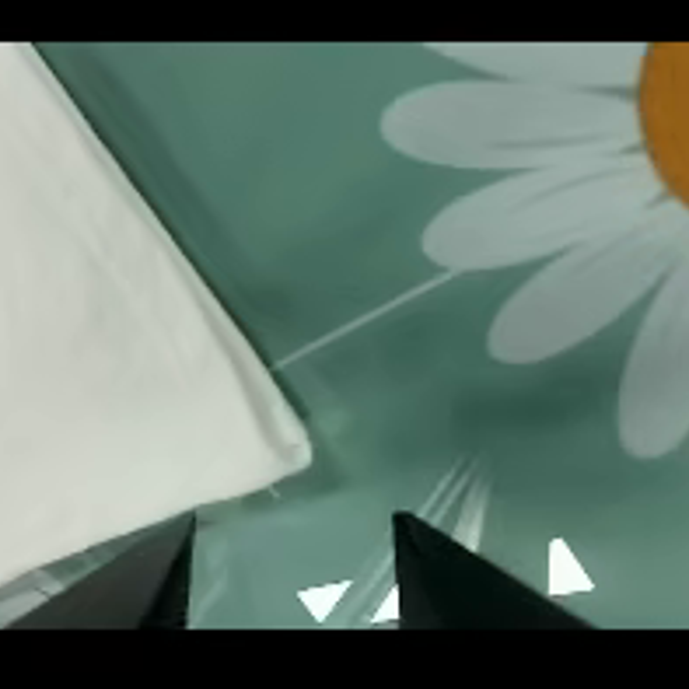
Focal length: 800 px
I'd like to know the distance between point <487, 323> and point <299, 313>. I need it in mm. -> 44
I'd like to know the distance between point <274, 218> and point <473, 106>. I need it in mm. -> 51
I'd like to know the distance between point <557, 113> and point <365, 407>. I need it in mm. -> 78
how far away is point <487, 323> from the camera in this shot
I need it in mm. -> 161
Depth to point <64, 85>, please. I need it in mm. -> 185
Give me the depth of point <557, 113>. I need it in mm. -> 136
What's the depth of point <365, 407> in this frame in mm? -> 185
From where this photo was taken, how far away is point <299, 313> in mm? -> 182
